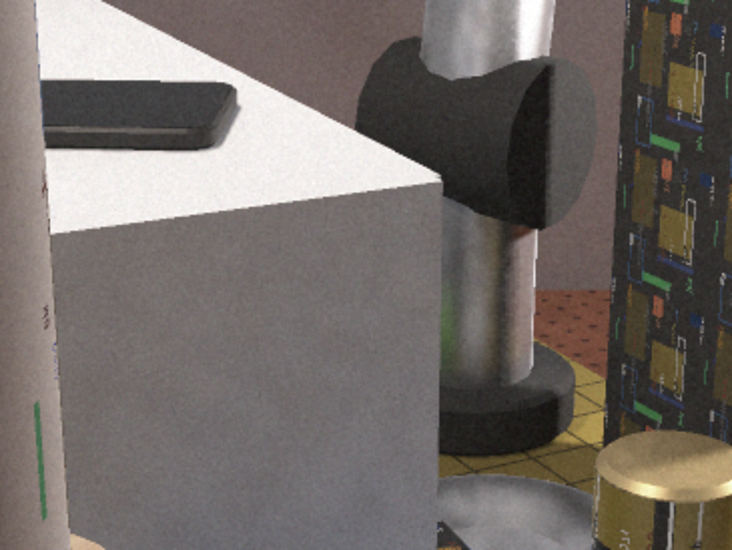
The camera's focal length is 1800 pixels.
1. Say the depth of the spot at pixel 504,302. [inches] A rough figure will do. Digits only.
44
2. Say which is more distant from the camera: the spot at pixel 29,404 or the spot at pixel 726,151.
spot at pixel 726,151
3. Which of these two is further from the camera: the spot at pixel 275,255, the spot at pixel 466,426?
spot at pixel 466,426
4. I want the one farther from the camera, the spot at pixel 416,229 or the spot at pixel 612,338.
spot at pixel 612,338
